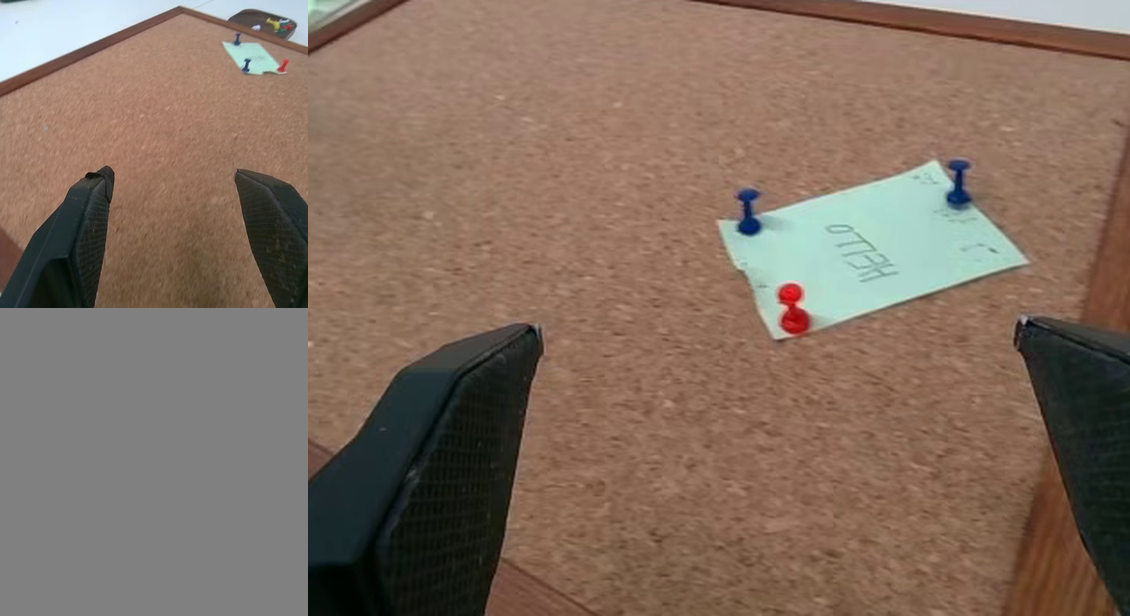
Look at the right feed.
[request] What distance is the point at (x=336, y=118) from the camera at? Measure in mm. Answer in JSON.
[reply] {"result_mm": 285}
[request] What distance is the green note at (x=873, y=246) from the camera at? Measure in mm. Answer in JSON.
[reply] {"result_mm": 201}
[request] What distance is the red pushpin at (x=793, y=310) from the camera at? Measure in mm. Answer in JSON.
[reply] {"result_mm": 183}
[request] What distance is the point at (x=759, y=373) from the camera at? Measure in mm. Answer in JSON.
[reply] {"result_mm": 174}
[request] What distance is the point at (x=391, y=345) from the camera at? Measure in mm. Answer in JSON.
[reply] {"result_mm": 192}
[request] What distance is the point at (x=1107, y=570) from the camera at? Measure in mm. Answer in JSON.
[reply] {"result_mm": 81}
